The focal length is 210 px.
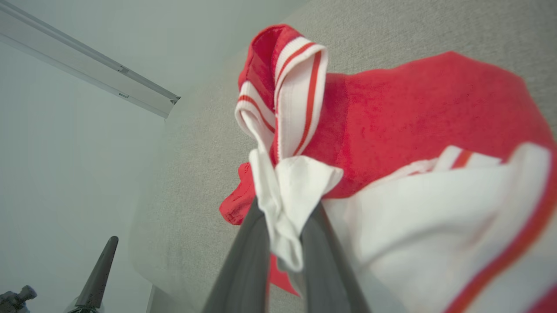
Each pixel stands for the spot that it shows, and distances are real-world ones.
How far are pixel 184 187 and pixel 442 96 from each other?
36.6cm

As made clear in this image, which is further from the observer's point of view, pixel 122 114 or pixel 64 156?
pixel 122 114

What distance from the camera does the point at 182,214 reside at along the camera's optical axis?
1.128 feet

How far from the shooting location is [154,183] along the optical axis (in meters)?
0.463

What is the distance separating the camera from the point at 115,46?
2.813ft

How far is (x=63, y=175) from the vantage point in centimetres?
69.0

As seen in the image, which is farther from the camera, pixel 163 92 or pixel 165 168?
pixel 163 92

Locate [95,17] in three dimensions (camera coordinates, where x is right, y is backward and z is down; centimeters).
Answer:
(-65.0, -73.5, -49.5)

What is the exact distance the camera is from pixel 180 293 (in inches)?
11.72

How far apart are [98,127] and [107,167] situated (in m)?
0.164

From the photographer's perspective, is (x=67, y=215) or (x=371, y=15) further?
(x=67, y=215)

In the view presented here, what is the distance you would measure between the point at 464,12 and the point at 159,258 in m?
0.501

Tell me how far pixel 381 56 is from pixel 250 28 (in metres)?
0.623

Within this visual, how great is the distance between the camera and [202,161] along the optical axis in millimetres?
359

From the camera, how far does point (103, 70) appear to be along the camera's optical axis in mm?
909

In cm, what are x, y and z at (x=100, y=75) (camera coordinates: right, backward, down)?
(-75.7, -89.7, -34.2)

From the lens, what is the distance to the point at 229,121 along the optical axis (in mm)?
353

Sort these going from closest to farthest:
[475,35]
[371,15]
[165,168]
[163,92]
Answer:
[475,35] → [371,15] → [165,168] → [163,92]

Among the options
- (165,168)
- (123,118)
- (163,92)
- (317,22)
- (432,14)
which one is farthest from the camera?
(163,92)

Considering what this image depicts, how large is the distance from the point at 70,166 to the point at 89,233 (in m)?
0.237

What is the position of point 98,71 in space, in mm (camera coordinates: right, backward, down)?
(-763, -893, -356)

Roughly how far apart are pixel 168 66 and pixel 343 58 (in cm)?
92.0

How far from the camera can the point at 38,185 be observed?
639 mm
